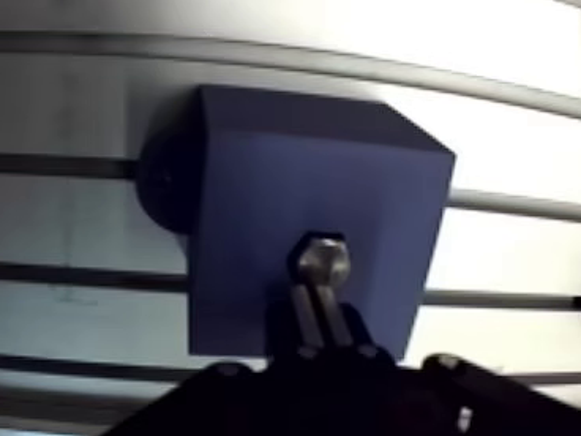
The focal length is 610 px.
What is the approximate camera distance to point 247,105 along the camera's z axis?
198 millimetres

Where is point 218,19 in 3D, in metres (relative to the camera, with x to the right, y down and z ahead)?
(-0.025, -0.074, 0.217)

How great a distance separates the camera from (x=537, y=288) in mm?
290

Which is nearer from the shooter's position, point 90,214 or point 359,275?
point 359,275

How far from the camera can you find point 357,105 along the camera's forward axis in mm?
224

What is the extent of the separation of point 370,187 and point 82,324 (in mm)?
153

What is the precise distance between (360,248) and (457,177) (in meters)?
0.095

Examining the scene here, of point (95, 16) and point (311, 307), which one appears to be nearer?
point (311, 307)

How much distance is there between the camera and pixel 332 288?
0.180 m

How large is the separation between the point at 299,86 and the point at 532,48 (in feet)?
0.345

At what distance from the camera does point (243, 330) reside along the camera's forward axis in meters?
0.188

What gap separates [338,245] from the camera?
180mm

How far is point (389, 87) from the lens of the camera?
0.238 metres

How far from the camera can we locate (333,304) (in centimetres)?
16.6

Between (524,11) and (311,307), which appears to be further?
(524,11)

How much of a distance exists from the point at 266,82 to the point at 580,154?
0.153 metres

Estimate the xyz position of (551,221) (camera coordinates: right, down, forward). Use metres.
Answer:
(0.128, 0.001, 0.276)
